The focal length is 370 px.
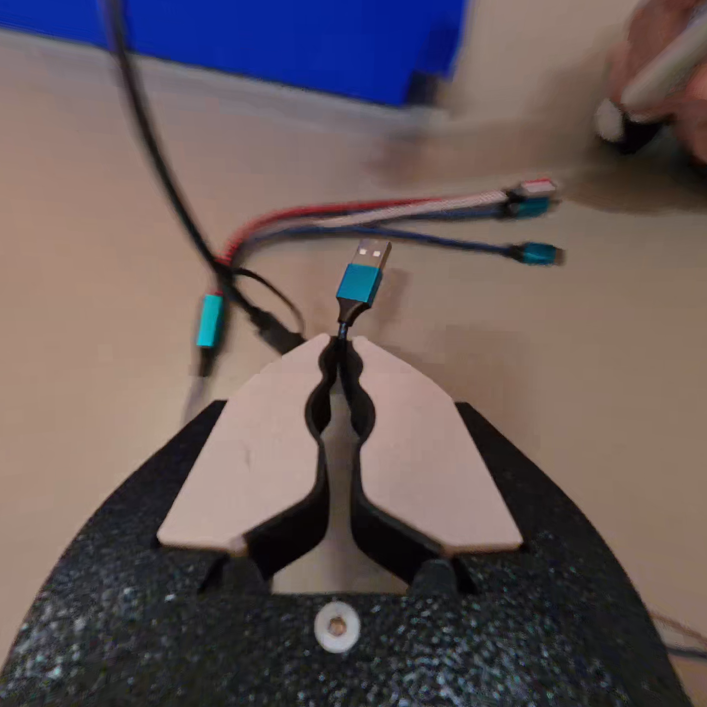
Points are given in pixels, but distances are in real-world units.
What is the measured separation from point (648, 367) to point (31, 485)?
31.5 cm

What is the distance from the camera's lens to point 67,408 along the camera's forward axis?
0.181 meters

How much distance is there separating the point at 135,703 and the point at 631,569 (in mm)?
221

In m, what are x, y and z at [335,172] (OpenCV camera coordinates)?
(-0.011, -0.095, 0.202)

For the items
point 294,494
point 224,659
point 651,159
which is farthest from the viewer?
point 651,159

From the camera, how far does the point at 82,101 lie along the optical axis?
0.200 metres

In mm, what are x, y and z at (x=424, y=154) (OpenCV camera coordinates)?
(37, -105, 205)

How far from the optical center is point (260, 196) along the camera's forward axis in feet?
0.651

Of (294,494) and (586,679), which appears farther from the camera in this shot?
(294,494)

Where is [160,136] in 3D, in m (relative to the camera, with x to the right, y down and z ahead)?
(-0.103, -0.115, 0.200)

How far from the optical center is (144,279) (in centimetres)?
19.0

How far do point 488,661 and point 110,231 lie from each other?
0.230 m

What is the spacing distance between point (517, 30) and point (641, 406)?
0.212m

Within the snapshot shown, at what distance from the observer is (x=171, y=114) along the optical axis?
0.662 feet

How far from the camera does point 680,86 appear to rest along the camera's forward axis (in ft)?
0.403

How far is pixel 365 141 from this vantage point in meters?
0.205

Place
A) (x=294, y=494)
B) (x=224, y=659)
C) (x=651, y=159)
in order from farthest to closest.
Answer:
1. (x=651, y=159)
2. (x=294, y=494)
3. (x=224, y=659)

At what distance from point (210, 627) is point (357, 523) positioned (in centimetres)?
3.2

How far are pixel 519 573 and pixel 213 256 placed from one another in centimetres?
11.2

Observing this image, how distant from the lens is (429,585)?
0.055 meters

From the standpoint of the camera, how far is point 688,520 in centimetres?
18.4

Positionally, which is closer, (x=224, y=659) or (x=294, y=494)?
(x=224, y=659)

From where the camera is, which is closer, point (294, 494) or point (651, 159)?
point (294, 494)
